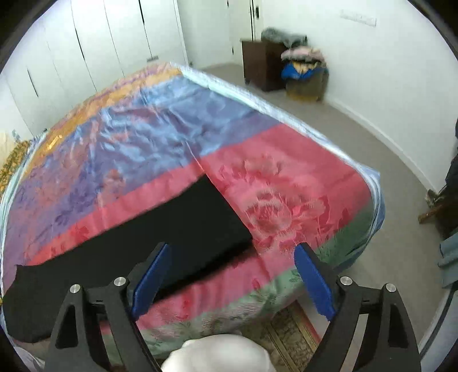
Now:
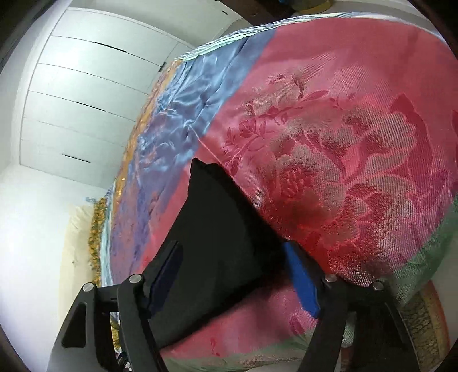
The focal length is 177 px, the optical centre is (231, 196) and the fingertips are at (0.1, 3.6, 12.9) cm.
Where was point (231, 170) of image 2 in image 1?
[220, 190]
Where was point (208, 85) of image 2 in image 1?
[209, 120]
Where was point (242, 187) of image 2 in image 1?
[230, 204]
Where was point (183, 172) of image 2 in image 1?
[167, 173]
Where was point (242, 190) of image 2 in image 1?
[228, 205]
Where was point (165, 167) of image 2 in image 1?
[139, 158]
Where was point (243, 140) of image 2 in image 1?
[234, 178]
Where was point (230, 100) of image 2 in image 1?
[229, 147]
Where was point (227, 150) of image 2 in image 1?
[219, 178]
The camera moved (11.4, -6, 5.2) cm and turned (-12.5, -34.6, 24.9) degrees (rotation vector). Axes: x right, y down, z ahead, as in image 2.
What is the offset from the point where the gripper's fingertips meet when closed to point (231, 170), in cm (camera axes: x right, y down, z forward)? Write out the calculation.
In image 1: (220, 190)
Lens distortion: small
With the camera's turn undone = (220, 190) rotated by (12.5, 34.6, -24.9) degrees = (324, 126)
Parallax in x = 324 - 231 = 93 px
Pixels from centre = 324 - 231 = 93 px
Depth = (focal length · move right - pixels from centre · move ahead) / parallax = (177 · 11.4 - 93 · 5.2) / 93 = (2017.8 - 483.6) / 93 = 1534.2 / 93 = 16.5 cm
Right of the camera = (x - centre x) · depth / focal length = (231 - 231) · 16.5 / 177 = 0.0 cm
Down from the camera = (y - centre y) · depth / focal length = (170 - 196) · 16.5 / 177 = -2.4 cm
From the fingertips = (right, down, depth) - fingertips = (0.0, -2.4, 16.5) - (0.1, 3.6, 12.9) = (-0.1, -6.0, 3.6) cm
If I closed now, would that point be between the fingertips? no
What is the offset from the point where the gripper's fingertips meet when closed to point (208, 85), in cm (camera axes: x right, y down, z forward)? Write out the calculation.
In image 1: (209, 120)
Lens distortion: large, but it has little effect on this depth
With the camera's turn undone = (209, 120) rotated by (12.5, 34.6, -24.9) degrees = (276, 58)
Parallax in x = 276 - 208 = 68 px
Pixels from centre = 276 - 231 = 45 px
Depth = (focal length · move right - pixels from centre · move ahead) / parallax = (177 · 11.4 - 45 · 5.2) / 68 = (2017.8 - 234) / 68 = 1783.8 / 68 = 26.2 cm
Right of the camera ≈ -4.0 cm
Down from the camera ≈ -19.3 cm
From the fingertips = (right, down, depth) - fingertips = (-4.0, -19.3, 26.2) - (0.1, 3.6, 12.9) = (-4.1, -22.9, 13.3) cm
If I closed now, would that point be between the fingertips? no
